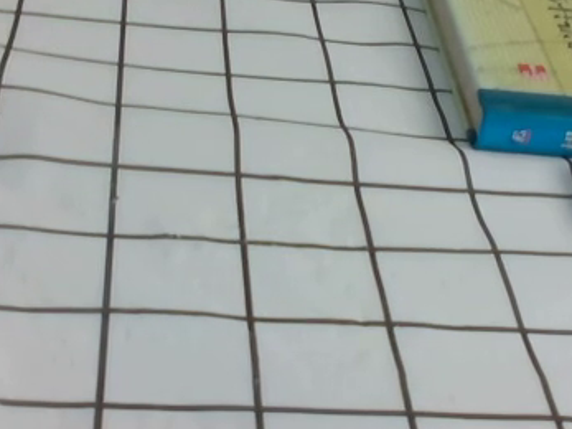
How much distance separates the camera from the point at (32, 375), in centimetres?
roughly 29.7 centimetres

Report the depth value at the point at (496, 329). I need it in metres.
roughly 0.343 metres

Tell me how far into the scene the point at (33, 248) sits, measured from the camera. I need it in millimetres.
roughly 341 millimetres

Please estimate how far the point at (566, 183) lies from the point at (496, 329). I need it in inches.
roughly 3.9 inches

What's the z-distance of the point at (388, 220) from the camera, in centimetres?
roughly 38.2 centimetres

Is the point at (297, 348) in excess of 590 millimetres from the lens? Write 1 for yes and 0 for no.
0

